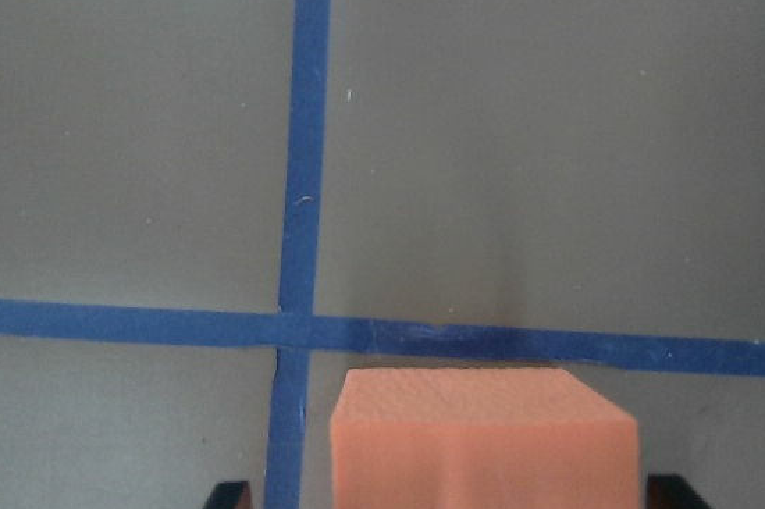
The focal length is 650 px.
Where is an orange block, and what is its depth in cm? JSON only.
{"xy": [481, 480], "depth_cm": 11.9}
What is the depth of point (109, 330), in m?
0.179
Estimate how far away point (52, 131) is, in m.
0.180
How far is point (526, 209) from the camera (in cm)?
17.9
